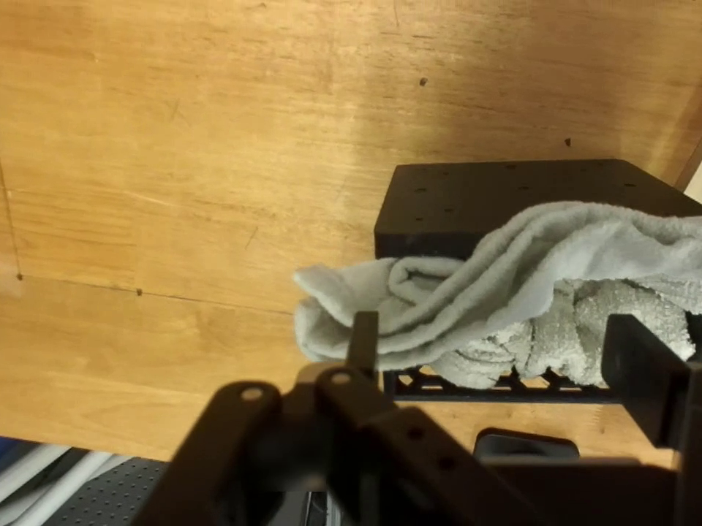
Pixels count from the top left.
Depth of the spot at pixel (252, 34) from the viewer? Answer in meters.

around 0.318 m

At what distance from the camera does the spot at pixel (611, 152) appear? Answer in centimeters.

around 30.9 cm

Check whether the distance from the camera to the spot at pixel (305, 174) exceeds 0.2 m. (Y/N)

Y

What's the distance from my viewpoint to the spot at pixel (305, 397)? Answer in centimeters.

around 12.2 cm

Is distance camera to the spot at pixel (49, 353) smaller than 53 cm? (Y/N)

Y

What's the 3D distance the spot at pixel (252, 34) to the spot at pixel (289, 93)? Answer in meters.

around 0.038 m

